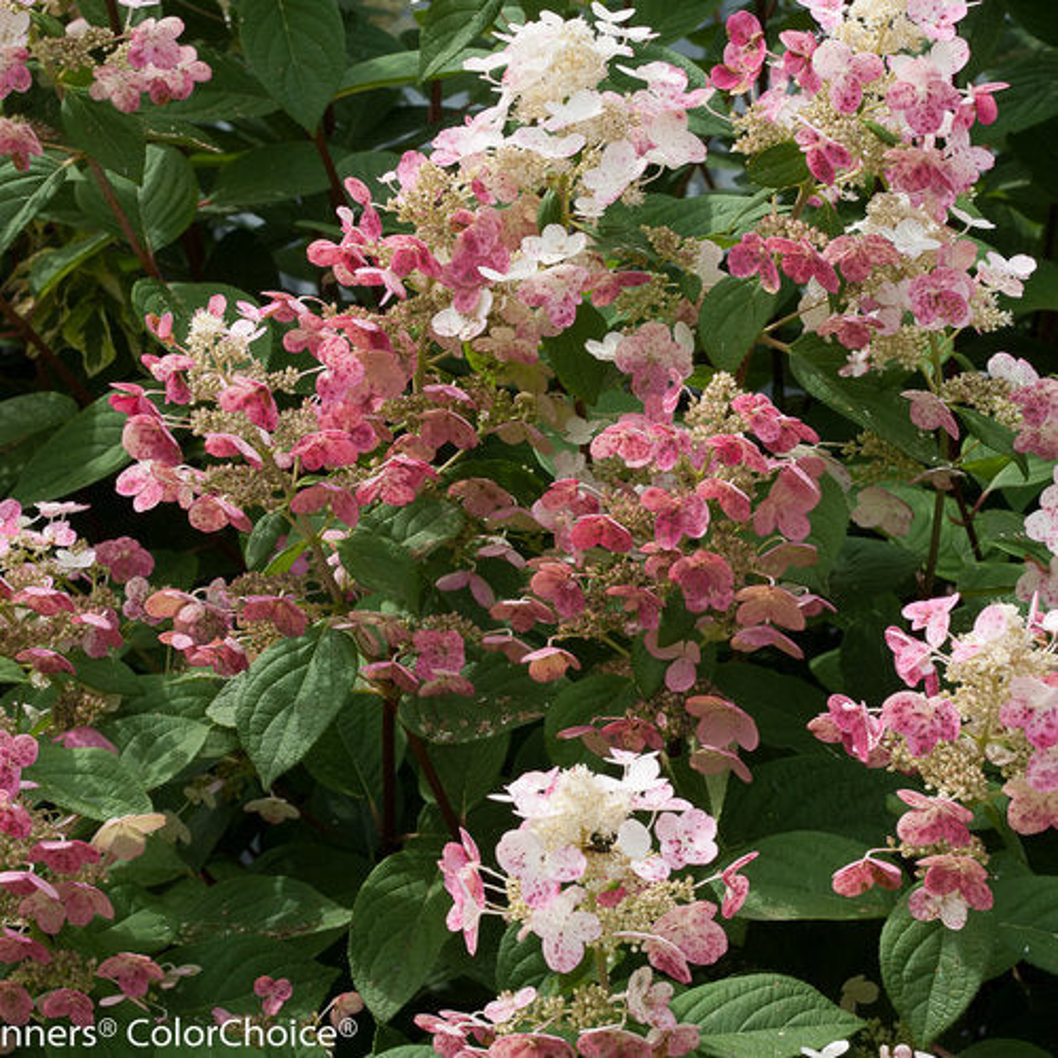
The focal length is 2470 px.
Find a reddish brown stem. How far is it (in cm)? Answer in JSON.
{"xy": [390, 773], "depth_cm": 82.1}
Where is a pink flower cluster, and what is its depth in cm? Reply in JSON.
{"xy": [151, 68], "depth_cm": 88.0}
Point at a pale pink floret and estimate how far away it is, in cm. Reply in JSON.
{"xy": [464, 887], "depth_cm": 65.6}
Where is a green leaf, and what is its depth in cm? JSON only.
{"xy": [396, 929], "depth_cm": 77.6}
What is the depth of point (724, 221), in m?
0.85
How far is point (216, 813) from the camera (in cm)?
89.7
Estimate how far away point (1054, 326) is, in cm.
107.4
